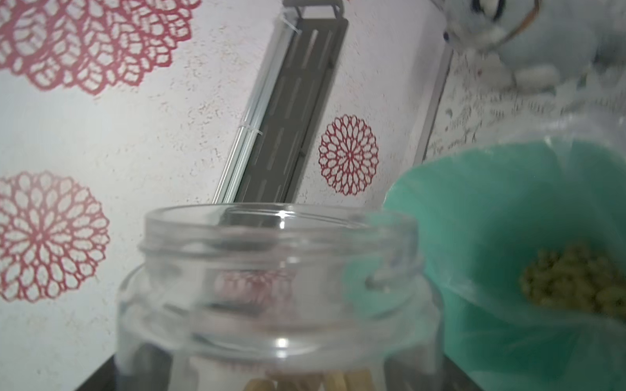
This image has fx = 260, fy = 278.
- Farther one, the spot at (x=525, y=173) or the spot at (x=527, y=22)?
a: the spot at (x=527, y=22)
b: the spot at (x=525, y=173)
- a: the spot at (x=527, y=22)
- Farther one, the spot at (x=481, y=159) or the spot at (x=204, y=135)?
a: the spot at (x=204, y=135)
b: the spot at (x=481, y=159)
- a: the spot at (x=204, y=135)
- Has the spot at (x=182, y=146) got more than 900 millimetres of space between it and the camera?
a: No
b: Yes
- a: No
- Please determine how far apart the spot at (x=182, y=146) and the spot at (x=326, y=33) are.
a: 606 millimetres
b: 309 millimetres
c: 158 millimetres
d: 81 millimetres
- b: 309 millimetres
